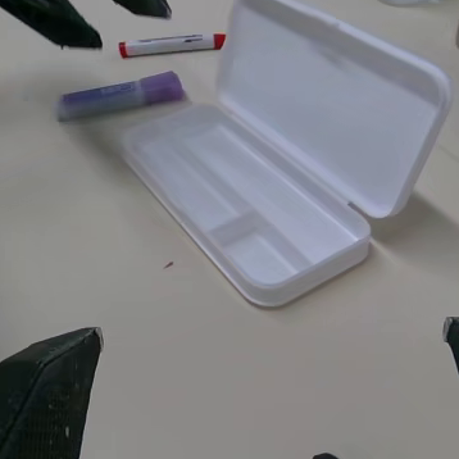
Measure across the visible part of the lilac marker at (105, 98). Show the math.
Actual span ≈ 10.7 cm
Opposite edges: (58, 107), (180, 84)
Apparent span = √((180 - 58)² + (107 - 84)²) = 124 px
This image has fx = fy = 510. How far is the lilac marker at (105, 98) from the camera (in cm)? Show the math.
Depth = focal length · actual span / apparent span = 510 · 10.7 / 124 = 44.0 cm
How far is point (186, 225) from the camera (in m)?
0.330
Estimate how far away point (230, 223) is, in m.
0.326
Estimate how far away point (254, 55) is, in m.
0.364
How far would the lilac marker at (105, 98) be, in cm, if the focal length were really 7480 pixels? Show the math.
Depth = focal length · actual span / apparent span = 7480 · 10.7 / 124 = 645.5 cm
